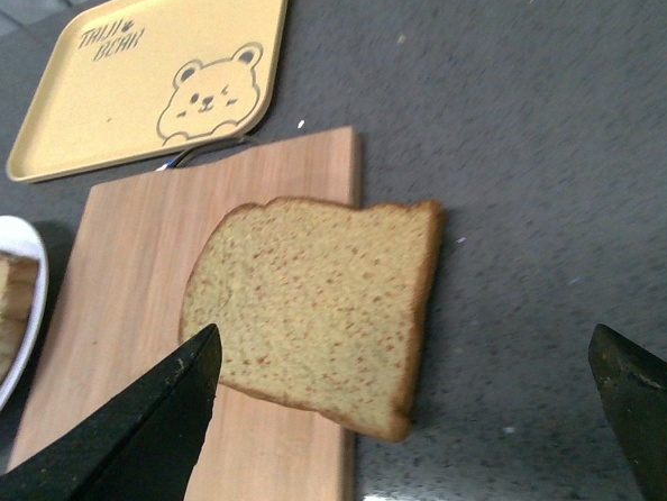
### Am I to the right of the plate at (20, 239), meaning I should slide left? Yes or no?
Yes.

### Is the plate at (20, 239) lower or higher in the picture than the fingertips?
Higher.

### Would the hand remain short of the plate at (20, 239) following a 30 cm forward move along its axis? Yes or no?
No.

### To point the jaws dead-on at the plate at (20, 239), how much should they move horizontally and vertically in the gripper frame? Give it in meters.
0.279 m left, 0.109 m down.

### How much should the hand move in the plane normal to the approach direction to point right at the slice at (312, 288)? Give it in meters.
0.033 m left, 0.070 m down.

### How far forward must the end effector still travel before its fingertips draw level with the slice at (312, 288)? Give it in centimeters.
About 11.2 cm.

